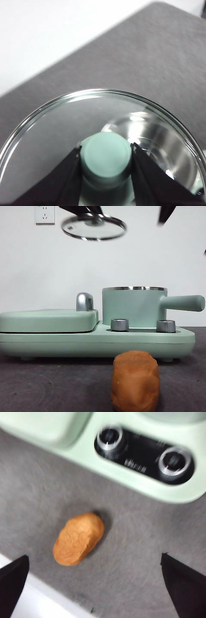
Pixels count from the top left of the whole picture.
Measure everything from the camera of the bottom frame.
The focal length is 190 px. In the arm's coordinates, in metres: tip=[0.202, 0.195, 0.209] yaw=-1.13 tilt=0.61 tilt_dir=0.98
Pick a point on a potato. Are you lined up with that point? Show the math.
Potato: pixel (78, 539)
Where the gripper would land, going straight down: (134, 550)
Gap right in the image ≈ -0.072 m
Gap up in the image ≈ 0.015 m
Image right, in the arm's axes = (cos(yaw), sin(yaw)) = (cos(-1.13), sin(-1.13)) = (0.427, -0.904)
Image up, in the arm's axes = (-sin(yaw), cos(yaw)) = (0.904, 0.427)
Move = gap right × image right + gap up × image up = -0.072 × (0.427, -0.904) + 0.015 × (0.904, 0.427) = (-0.017, 0.071) m
Target = tip + move = (0.202, 0.195) + (-0.017, 0.071) = (0.185, 0.266) m
Distance to move = √((-0.017)² + 0.071²) = 0.073 m
Lined up (within 0.02 m)? 0.073 ≥ 0.02, so no
